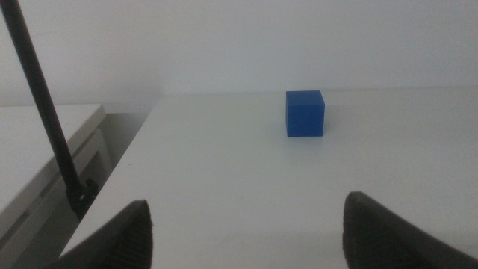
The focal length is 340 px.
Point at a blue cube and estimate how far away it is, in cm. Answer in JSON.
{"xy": [304, 101], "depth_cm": 45.9}
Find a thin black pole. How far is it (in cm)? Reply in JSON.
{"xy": [80, 195], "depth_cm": 46.9}
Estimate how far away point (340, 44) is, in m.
0.573
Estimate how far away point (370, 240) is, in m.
0.097
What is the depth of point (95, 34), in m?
0.593
